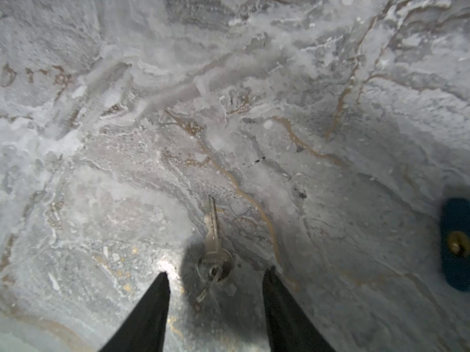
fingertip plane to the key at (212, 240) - 20 millimetres
